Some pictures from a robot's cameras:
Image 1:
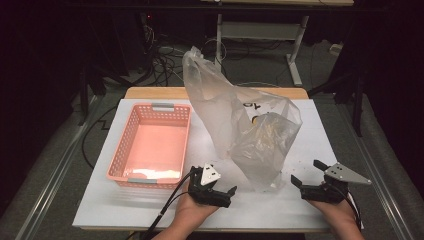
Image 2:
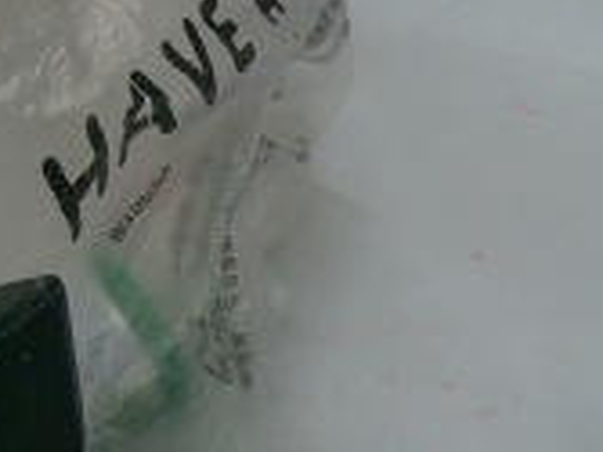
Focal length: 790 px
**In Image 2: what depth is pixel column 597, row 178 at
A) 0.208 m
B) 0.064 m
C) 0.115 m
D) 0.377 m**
A) 0.208 m

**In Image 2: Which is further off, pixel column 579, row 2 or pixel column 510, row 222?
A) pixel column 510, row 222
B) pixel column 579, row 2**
B) pixel column 579, row 2

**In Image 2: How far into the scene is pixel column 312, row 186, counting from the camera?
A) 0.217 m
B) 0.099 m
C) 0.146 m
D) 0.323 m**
A) 0.217 m

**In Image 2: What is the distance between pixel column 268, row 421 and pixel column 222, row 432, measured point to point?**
0.010 m.

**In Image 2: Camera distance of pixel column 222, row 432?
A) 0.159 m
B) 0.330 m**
A) 0.159 m

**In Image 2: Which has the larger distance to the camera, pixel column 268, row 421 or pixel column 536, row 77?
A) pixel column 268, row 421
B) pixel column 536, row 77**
B) pixel column 536, row 77

